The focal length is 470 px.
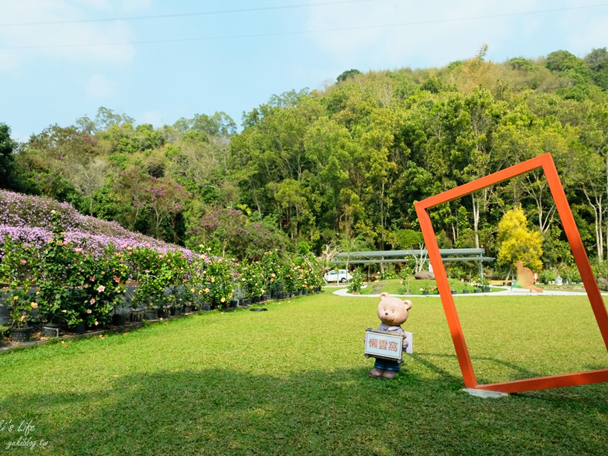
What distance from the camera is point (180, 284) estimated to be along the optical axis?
30.5 feet

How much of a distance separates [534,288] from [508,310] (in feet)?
18.5

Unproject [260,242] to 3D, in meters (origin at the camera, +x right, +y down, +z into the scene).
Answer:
(-2.18, 0.72, 23.33)

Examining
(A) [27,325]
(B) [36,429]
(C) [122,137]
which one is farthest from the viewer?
(C) [122,137]

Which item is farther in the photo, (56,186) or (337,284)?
(337,284)

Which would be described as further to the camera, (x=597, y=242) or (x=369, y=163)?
(x=369, y=163)

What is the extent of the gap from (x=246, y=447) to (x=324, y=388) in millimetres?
1326

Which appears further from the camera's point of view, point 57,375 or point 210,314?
point 210,314

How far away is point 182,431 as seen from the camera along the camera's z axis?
3.03 m

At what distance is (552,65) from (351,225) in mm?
35737

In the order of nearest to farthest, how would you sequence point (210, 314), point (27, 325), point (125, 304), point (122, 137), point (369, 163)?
point (27, 325)
point (125, 304)
point (210, 314)
point (369, 163)
point (122, 137)

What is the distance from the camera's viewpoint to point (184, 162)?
3511 centimetres

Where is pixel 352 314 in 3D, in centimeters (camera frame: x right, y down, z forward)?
(101, 180, 967)

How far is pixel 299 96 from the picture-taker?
39251 mm

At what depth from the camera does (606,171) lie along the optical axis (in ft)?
74.1

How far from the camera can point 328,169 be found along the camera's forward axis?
28.2 meters

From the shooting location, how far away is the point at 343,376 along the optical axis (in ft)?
14.5

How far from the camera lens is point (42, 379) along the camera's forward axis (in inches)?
171

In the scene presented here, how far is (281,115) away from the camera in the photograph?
102 feet

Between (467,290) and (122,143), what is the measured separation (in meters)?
33.5

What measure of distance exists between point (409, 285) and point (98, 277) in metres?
11.9

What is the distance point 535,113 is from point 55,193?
26.5 metres

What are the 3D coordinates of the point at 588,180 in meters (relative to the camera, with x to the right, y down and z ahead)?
(14.18, -2.39, 22.75)
